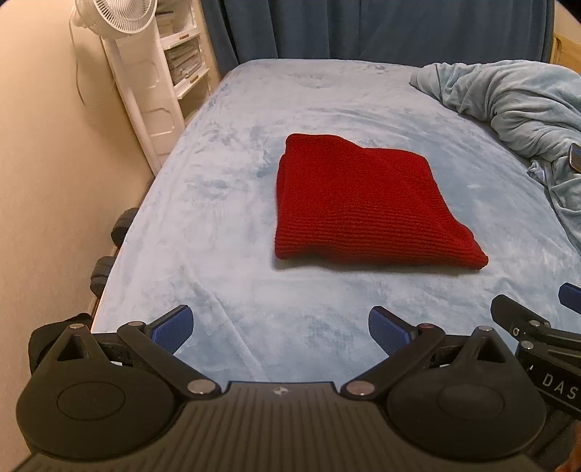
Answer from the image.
the point at column 83, row 305 camera range:
746 mm
the point at column 340, row 46-the point at column 146, row 86 closer to camera:
the point at column 146, row 86
the point at column 410, row 77 range from camera:
919 mm
further back: the point at column 445, row 222 or the point at column 229, row 60:
the point at column 229, row 60
